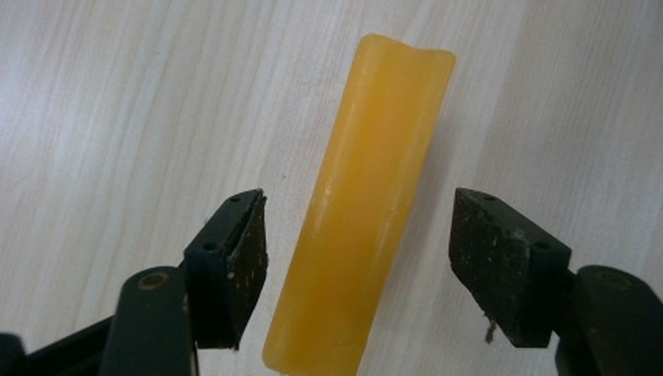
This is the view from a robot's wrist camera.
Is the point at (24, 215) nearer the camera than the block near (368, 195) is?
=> No
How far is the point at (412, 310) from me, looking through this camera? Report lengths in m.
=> Close to 0.163 m.
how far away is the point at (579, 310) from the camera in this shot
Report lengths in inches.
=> Around 2.4 in.
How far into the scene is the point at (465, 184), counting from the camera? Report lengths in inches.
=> About 6.4 in.
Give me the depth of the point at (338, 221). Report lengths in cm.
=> About 10.9 cm from the camera.
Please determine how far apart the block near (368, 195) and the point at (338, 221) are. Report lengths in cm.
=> roughly 1.3 cm
